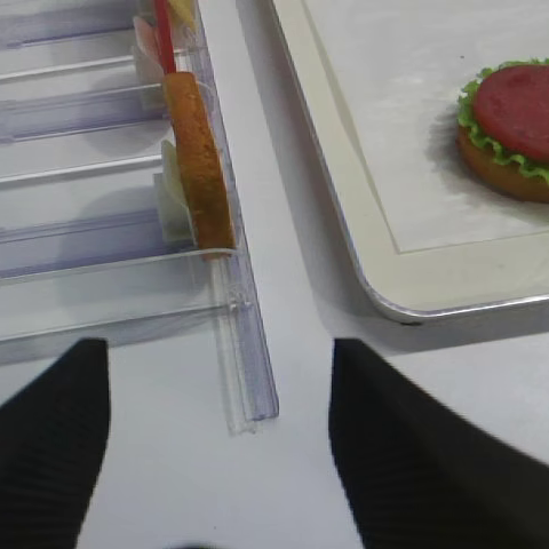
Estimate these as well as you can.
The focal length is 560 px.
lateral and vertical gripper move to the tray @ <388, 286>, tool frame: right 9 centimetres / down 6 centimetres
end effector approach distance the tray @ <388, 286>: 17 centimetres
